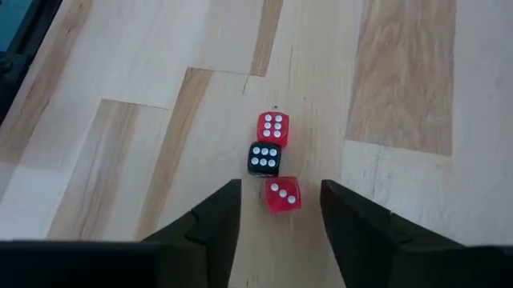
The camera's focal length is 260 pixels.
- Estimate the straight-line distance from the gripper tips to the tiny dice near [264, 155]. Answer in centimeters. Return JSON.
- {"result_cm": 1.7}
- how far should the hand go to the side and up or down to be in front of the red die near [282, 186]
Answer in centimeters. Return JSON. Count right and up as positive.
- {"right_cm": -0.1, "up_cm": 0.2}
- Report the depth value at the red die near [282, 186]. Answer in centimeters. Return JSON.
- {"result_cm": 10.8}
